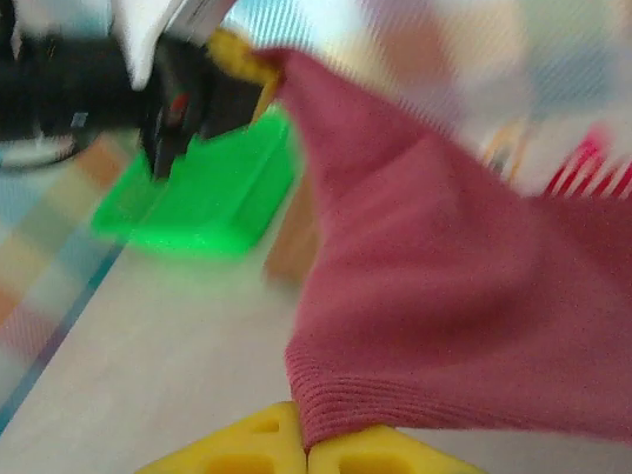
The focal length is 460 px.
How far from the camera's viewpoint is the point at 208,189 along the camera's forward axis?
87.9 cm

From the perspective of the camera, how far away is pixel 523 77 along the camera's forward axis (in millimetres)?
611

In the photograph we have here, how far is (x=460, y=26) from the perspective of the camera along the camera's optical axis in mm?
587

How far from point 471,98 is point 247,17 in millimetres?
338

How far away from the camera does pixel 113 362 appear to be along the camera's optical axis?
0.687 meters

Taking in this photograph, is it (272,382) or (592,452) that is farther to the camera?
(272,382)

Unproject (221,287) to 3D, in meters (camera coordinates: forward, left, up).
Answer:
(0.686, 0.141, -0.076)

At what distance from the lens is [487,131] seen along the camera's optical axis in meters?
0.648

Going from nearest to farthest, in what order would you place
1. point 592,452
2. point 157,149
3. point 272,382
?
point 157,149, point 592,452, point 272,382

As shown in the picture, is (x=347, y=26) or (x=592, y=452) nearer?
(x=592, y=452)

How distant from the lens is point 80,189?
0.912 meters

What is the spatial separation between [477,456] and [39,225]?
2.683ft

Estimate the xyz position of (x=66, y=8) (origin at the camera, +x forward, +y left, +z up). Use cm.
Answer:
(75.9, 41.4, 37.8)

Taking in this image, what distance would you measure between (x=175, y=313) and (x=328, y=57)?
0.444 m

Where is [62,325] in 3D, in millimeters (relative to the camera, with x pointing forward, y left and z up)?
(867, 490, -171)

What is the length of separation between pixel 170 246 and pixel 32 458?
1.192ft

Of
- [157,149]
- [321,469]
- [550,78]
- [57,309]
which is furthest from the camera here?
[57,309]

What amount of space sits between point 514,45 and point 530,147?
0.593ft

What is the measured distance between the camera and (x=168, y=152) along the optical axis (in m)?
0.261

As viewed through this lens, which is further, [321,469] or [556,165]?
[556,165]

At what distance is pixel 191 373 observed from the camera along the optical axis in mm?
599

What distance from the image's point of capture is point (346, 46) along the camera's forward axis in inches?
25.97

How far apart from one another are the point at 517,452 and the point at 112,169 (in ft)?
2.974
